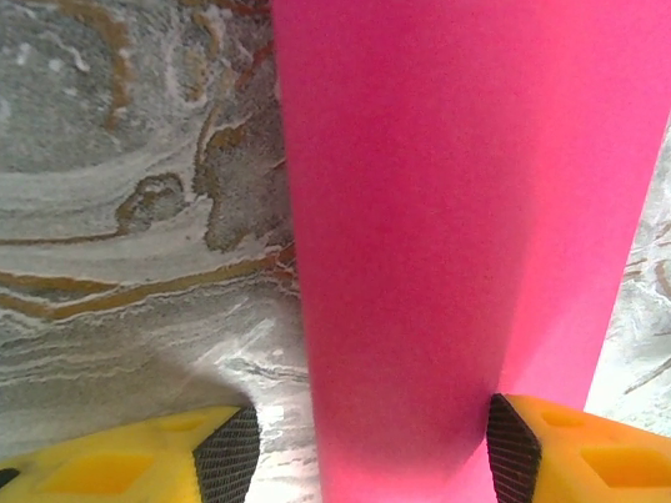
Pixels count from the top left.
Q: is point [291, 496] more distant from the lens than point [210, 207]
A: Yes
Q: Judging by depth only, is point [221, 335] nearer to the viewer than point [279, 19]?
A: No
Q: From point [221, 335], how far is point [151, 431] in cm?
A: 1.7 cm
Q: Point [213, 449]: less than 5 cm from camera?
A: No
